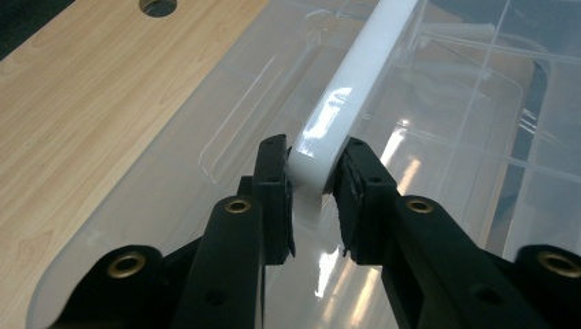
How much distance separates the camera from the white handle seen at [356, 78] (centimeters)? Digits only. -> 11.0
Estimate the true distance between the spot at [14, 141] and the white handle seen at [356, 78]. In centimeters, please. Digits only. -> 38.1
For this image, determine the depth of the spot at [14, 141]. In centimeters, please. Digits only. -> 31.6
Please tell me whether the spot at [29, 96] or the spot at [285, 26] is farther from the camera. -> spot at [285, 26]
